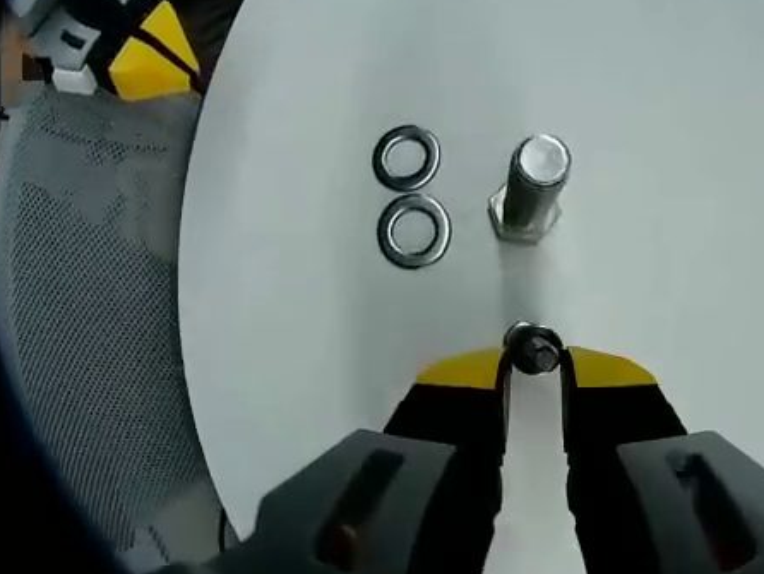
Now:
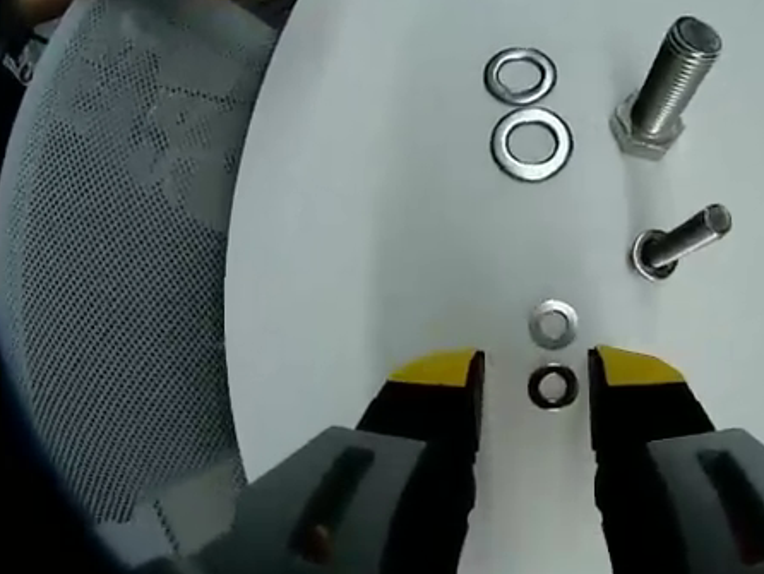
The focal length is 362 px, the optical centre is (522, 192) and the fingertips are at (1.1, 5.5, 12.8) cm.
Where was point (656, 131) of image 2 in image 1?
[528, 225]
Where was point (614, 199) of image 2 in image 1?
[489, 284]
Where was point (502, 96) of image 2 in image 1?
[389, 182]
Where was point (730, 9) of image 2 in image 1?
[652, 39]
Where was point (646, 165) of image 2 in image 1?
[522, 250]
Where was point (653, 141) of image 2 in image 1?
[527, 232]
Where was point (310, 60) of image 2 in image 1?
[226, 136]
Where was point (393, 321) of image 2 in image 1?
[309, 380]
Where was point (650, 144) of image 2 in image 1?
[523, 235]
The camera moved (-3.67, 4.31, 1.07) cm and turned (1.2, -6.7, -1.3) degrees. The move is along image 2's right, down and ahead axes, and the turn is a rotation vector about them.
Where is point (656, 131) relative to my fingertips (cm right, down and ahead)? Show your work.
In image 1: (528, 225)
Lens distortion: small
With the camera's turn undone = (528, 225) rotated by (-1.2, 6.7, 1.3) degrees = (570, 234)
Shift in y = 234 - 131 = 103 px
Pixels from centre = 234 - 192 = 42 px
Depth = (focal length * move down - pixels from centre * move ahead) / shift = (362 * 4.31 - 42 * 1.07) / 103 = (1560.22 - 44.94) / 103 = 1515.28 / 103 = 14.7 cm
Right of the camera ~ 5.8 cm
Down from the camera ~ -2.6 cm
From the fingertips = (right, down, depth) - fingertips = (5.8, -2.6, 14.7) - (1.1, 5.5, 12.8) = (4.7, -8.1, 1.9) cm
Between the fingers? no
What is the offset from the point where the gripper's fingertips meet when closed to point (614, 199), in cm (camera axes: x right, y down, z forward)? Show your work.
In image 1: (489, 284)
Lens distortion: small
With the camera's turn undone = (489, 284) rotated by (-1.2, 6.7, 1.3) degrees = (529, 291)
Shift in y = 291 - 199 = 92 px
Pixels from centre = 291 - 192 = 99 px
Depth = (focal length * move down - pixels from centre * move ahead) / shift = (362 * 4.31 - 99 * 1.07) / 92 = (1560.22 - 105.93) / 92 = 1454.29 / 92 = 15.8 cm
Right of the camera = (x - centre x) * depth / focal length = (614 - 522) * 15.8 / 362 = 4.0 cm
Down from the camera = (y - centre y) * depth / focal length = (199 - 192) * 15.8 / 362 = 0.3 cm
From the fingertips = (right, down, depth) - fingertips = (4.0, 0.3, 15.8) - (1.1, 5.5, 12.8) = (2.9, -5.2, 3.0) cm
Between the fingers? no
